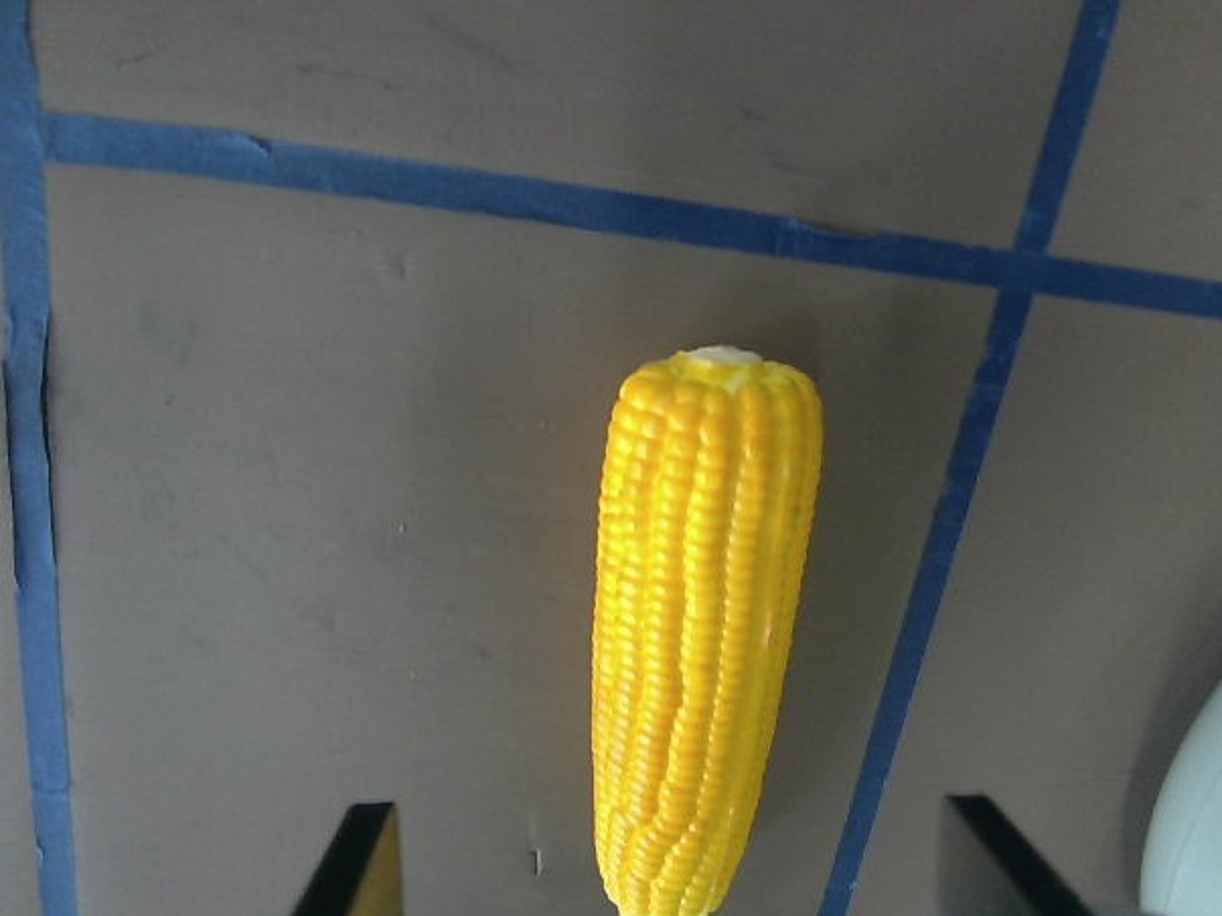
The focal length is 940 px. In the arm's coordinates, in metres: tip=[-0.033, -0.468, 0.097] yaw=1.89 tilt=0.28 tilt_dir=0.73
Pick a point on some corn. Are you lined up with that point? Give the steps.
Corn: pixel (716, 426)
Where the gripper would land: (605, 623)
Error right in the picture ~ 0.022 m
Error up in the picture ~ 0.052 m
Picture right, in the arm's axes = (cos(yaw), sin(yaw)) = (cos(1.89), sin(1.89)) = (-0.314, 0.949)
Picture up, in the arm's axes = (-sin(yaw), cos(yaw)) = (-0.949, -0.314)
Move = error right * picture right + error up * picture up = 0.022 * (-0.314, 0.949) + 0.052 * (-0.949, -0.314) = (-0.056, 0.005) m
Target = tip + move = (-0.033, -0.468) + (-0.056, 0.005) = (-0.089, -0.463) m
Distance to move = sqrt((-0.056)**2 + 0.005**2) = 0.056 m
Lined up (within 0.02 m)? 0.056 >= 0.02, so no
